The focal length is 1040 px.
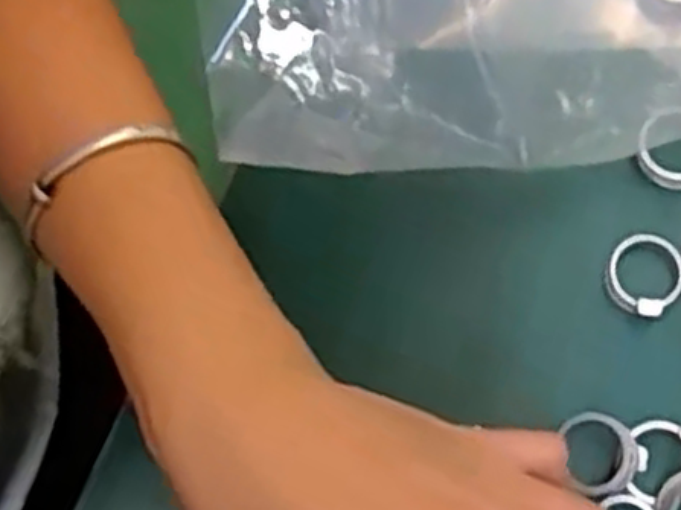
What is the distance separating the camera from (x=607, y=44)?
36.6 cm

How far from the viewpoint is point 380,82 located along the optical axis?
1.142ft

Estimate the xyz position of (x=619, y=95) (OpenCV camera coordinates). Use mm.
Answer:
(97, -55, 353)

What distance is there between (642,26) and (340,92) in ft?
0.381

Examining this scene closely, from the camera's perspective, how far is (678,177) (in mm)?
349

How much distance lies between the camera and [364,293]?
36.9 centimetres

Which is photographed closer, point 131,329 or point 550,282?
point 131,329

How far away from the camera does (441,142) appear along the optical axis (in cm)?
33.6

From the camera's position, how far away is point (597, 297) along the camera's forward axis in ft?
1.158

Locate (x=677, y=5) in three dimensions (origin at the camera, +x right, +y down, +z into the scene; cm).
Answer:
(12.3, -9.1, 36.7)

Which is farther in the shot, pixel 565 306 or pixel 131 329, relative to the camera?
pixel 565 306

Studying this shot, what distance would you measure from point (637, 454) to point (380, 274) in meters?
0.104

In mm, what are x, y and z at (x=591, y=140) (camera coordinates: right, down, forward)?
(84, -38, 341)

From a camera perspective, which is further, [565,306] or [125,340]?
[565,306]

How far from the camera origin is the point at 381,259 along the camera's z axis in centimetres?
36.4

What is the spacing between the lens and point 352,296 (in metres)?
0.370

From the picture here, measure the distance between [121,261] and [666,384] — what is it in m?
0.185

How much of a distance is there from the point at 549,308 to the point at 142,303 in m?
0.139

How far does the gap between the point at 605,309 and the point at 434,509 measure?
0.382ft

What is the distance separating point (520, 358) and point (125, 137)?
15.2 centimetres

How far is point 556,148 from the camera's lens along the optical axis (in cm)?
33.9
